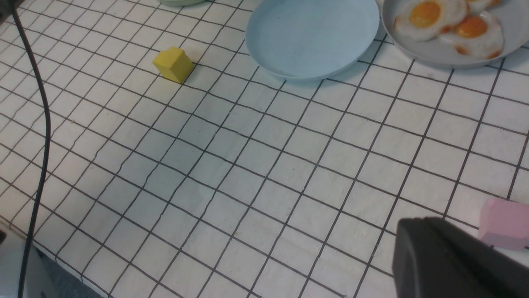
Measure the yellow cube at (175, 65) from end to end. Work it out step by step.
Actual size ≈ 5.0 cm
Edges: (161, 51), (186, 76)
Size in the image = √((186 − 161)² + (76 − 51)²) = 35 px
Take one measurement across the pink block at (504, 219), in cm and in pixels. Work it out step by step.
Actual size ≈ 4.4 cm
Edges: (502, 247), (507, 200)
Size in the image = √((507 − 502)² + (247 − 200)²) = 47 px
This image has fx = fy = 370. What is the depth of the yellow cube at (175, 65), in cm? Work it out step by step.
Distance from the camera = focal length × actual size / size in the image = 370 × 5.0 / 35 = 52.9 cm
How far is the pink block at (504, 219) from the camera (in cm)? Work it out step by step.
Distance from the camera = focal length × actual size / size in the image = 370 × 4.4 / 47 = 34.6 cm
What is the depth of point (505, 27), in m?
0.474
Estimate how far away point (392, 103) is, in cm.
46.5
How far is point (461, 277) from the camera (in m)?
0.084
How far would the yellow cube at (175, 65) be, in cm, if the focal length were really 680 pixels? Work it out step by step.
Distance from the camera = focal length × actual size / size in the image = 680 × 5.0 / 35 = 97.1 cm
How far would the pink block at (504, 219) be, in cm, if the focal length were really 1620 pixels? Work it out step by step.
Distance from the camera = focal length × actual size / size in the image = 1620 × 4.4 / 47 = 151.7 cm
